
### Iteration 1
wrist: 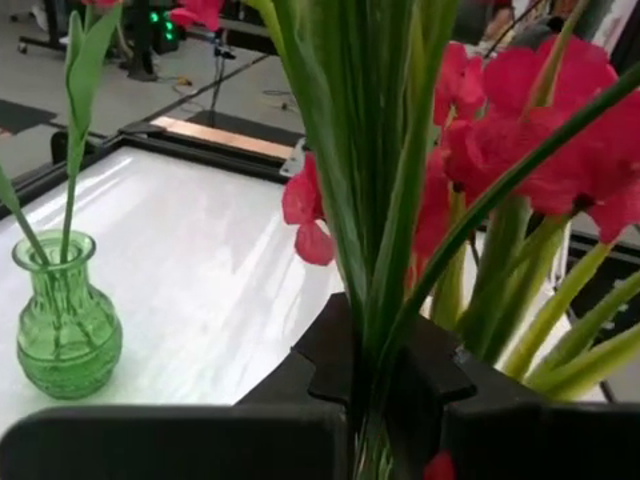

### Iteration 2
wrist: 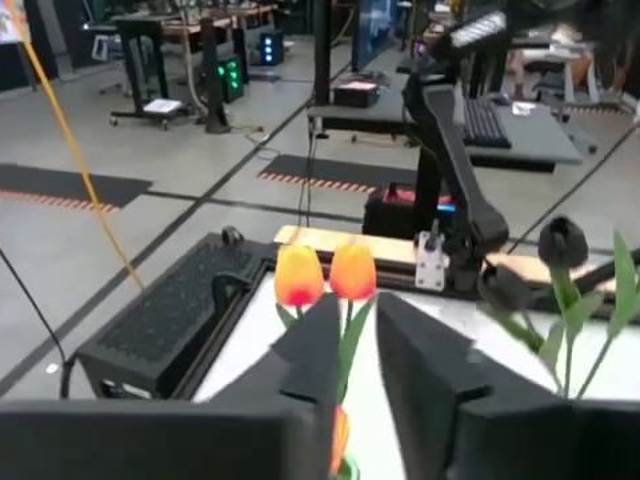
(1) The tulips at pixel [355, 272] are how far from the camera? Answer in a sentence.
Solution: The camera is 30.7 cm from the tulips at pixel [355, 272].
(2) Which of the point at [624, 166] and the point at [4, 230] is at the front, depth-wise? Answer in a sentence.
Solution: The point at [4, 230] is in front.
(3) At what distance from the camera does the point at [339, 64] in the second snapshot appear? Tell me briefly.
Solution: 129.1 cm.
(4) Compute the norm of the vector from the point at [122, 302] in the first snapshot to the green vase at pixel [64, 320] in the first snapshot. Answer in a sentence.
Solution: I'd say 14.4 cm.
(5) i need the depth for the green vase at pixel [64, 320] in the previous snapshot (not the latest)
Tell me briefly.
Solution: Somewhere near 30.8 cm.
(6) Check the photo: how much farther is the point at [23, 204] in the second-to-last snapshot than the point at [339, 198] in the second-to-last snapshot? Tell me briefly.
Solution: by 46.7 cm
